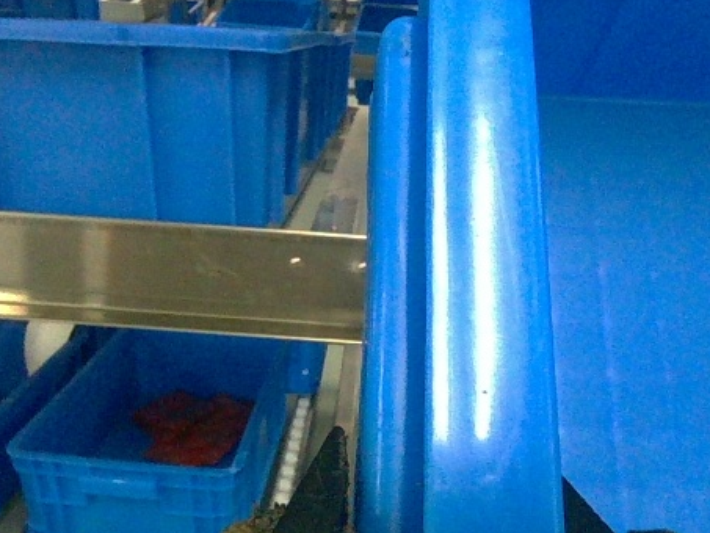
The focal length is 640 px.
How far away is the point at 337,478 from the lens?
87 millimetres

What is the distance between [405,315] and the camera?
0.09 meters

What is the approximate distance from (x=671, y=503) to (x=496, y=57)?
0.19 m

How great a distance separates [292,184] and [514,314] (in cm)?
53.7

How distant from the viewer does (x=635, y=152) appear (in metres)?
0.27

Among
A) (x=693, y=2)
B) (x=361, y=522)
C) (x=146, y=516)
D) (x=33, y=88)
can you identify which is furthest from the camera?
(x=146, y=516)

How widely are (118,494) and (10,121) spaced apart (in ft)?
1.70

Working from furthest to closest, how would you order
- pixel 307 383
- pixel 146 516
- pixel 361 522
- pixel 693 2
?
pixel 307 383, pixel 146 516, pixel 693 2, pixel 361 522

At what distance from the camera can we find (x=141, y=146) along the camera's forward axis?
504 mm

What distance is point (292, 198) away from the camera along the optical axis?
2.039 ft

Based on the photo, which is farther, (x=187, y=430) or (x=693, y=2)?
(x=187, y=430)

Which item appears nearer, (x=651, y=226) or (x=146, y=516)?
(x=651, y=226)

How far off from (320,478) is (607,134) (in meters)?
0.23

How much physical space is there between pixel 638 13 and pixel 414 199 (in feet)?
0.61

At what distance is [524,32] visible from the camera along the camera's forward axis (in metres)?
0.10

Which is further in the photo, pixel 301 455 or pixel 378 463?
pixel 301 455

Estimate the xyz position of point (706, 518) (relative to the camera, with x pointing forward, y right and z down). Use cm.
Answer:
(21.5, 12.4, 8.9)

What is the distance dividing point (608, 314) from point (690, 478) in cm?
6.7

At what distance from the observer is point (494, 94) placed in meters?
0.09

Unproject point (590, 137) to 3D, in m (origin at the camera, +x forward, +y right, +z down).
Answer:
(0.273, 0.101, -0.055)

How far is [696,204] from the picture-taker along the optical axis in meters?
0.26

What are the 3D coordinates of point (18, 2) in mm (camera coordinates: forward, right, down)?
(984, -501, -393)

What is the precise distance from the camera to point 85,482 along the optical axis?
81.4cm
